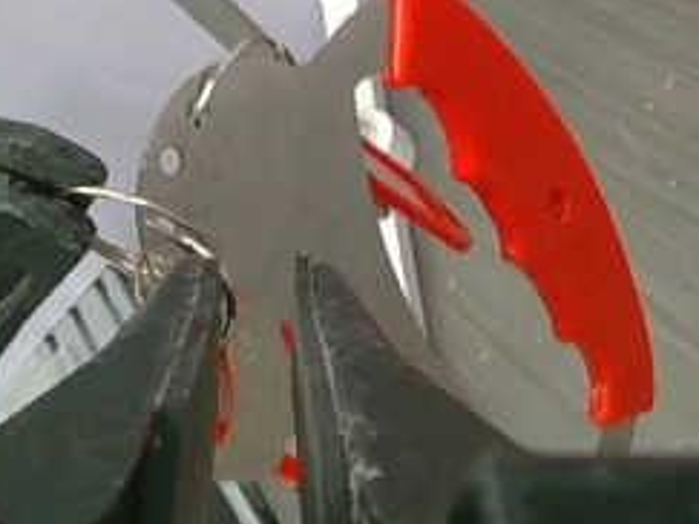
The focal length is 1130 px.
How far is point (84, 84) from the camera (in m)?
0.826
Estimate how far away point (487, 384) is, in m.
0.600
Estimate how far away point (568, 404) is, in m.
0.561
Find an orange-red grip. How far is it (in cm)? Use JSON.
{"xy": [519, 156], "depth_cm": 19.6}
